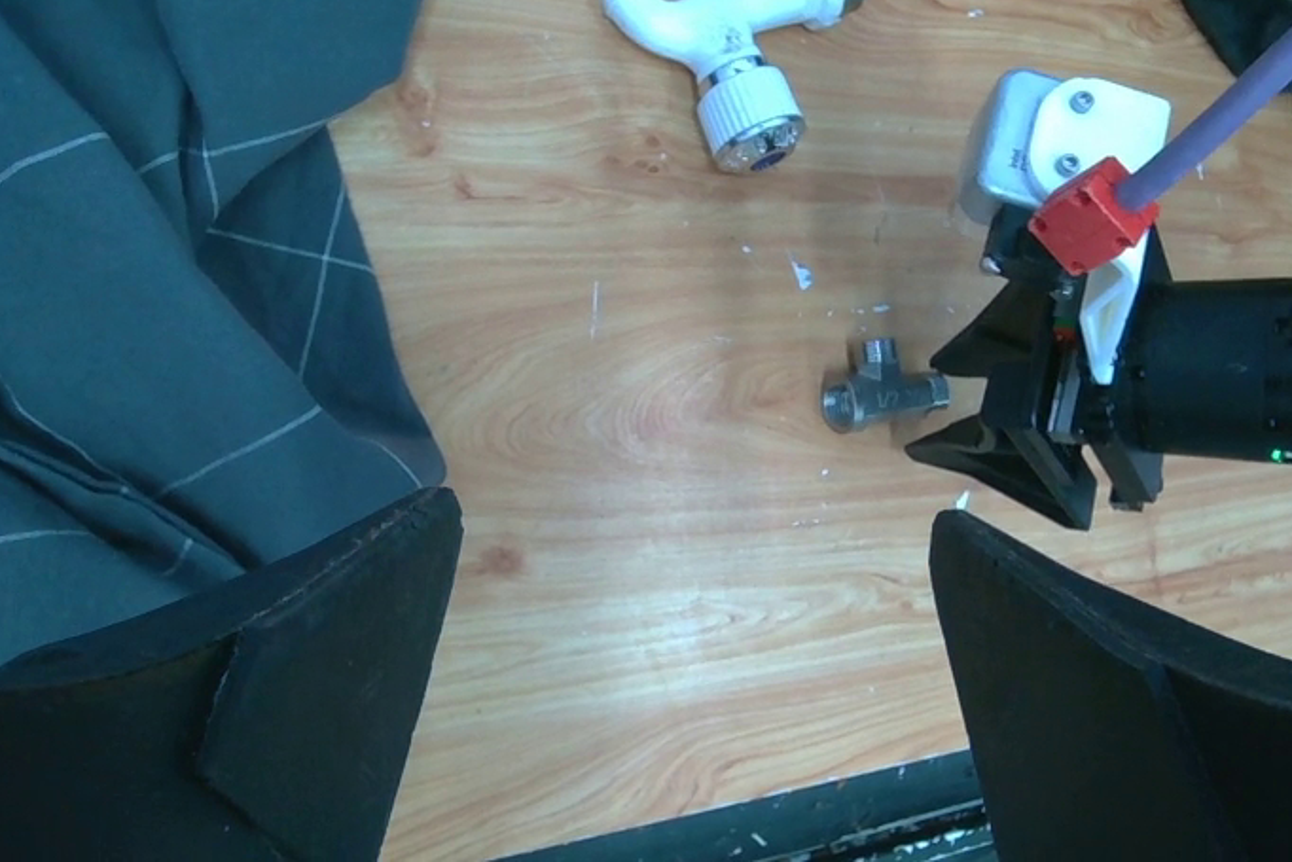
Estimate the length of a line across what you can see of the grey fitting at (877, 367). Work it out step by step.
Physical span ≈ 3.5 cm
Opposite edges: (871, 339), (890, 419)
Span in the image = √((890 - 871)² + (419 - 339)²) = 82 px
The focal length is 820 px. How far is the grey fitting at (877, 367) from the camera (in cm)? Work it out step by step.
Depth = focal length · physical span / span in the image = 820 · 3.5 / 82 = 35.0 cm
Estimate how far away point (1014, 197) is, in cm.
20.6
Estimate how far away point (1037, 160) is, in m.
0.20
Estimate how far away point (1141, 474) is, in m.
0.26
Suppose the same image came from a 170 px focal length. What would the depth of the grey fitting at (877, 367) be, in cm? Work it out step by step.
Depth = focal length · physical span / span in the image = 170 · 3.5 / 82 = 7.3 cm
